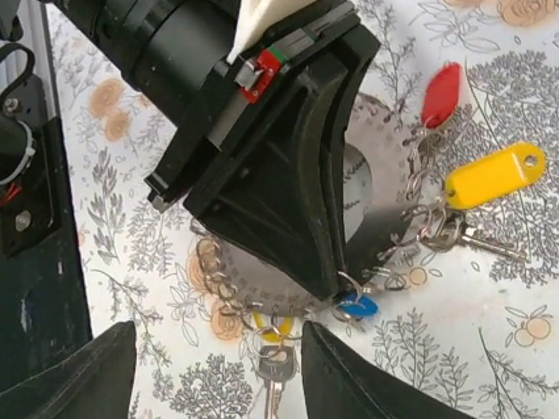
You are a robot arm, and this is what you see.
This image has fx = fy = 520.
Query: Grasp planning: width of the small yellow key at pixel x=508, y=170 (cm)? Number only.
Result: 2
